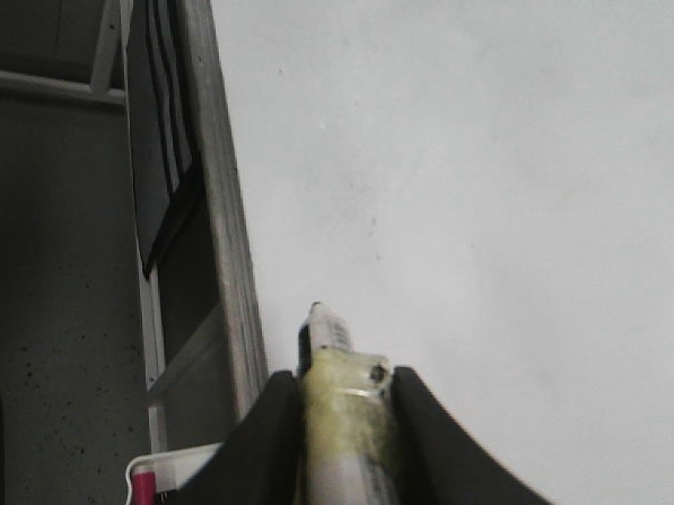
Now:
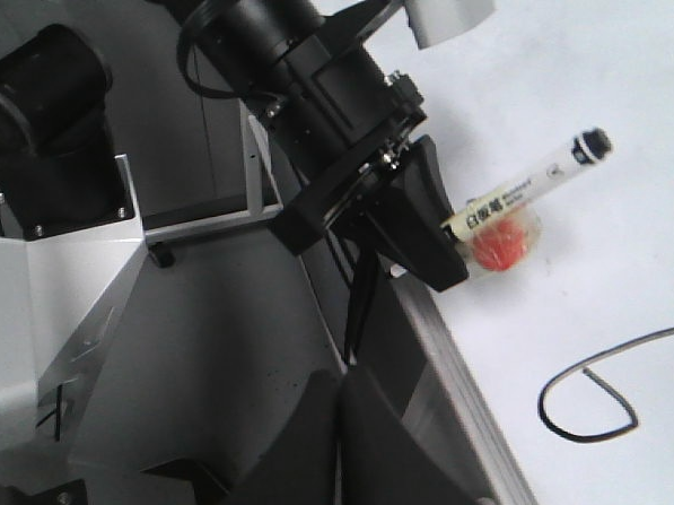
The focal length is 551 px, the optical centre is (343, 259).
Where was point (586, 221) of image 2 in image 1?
[421, 192]
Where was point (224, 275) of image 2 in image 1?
[39, 147]
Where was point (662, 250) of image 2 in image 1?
[478, 240]
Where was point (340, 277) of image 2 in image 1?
[164, 182]
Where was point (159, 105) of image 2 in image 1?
out of view
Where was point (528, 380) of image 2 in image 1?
hidden
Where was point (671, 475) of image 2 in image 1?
hidden
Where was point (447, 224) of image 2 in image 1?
moved
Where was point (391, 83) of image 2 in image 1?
moved
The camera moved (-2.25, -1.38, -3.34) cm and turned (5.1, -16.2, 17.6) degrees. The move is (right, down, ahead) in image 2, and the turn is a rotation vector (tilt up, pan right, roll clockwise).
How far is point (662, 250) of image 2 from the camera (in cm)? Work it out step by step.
Same point in image 1: (478, 240)
Lens distortion: small
With the camera's turn undone = (478, 240) rotated by (-5.1, 16.2, -17.6) degrees = (651, 219)
Shift in y = 219 - 250 = -31 px
Pixels from centre = 219 - 259 = -40 px
Depth = (focal length * move down - pixels from centre * move ahead) / shift = (551 * (-1.38) - (-40) * (-3.34)) / (-31) = (-760.38 - 133.6) / (-31) = -893.98 / (-31) = 28.8 cm
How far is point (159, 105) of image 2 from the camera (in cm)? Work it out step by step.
Same point in image 1: out of view, so can't triangulate
Depth by eye: about 107.9 cm
